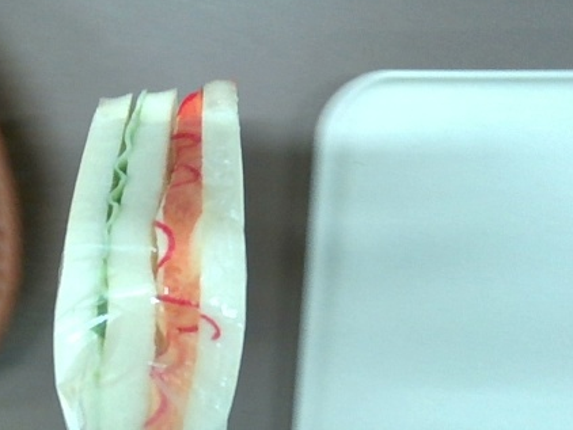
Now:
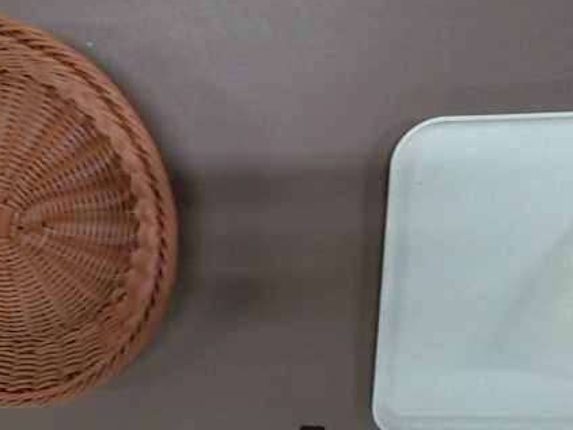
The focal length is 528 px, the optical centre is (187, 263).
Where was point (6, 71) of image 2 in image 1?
out of view
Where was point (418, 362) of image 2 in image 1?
[354, 394]
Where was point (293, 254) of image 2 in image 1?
hidden
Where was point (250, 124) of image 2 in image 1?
[132, 72]
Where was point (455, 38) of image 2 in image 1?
out of view
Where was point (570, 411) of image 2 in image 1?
out of view
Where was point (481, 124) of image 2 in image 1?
[443, 83]
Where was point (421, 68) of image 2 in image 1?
[364, 0]
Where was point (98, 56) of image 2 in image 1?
out of view
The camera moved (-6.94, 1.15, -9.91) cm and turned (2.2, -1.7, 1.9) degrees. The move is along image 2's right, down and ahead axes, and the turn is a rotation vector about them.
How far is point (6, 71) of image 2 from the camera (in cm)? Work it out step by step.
Same point in image 1: out of view, so can't triangulate
Estimated depth ~ 37.2 cm
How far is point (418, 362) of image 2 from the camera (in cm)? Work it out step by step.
Same point in image 1: (354, 394)
Lens distortion: small
Corrected for the turn = (354, 394) rotated by (-2.2, 1.7, -1.9) degrees = (378, 411)
Disparity in y = 411 - 362 = 49 px
Pixels from centre = 411 - 263 = 148 px
Depth = (focal length * move down - pixels from centre * move ahead) / disparity = (528 * 1.15 - 148 * (-9.91)) / 49 = (607.2 - (-1466.68)) / 49 = 2073.88 / 49 = 42.3 cm
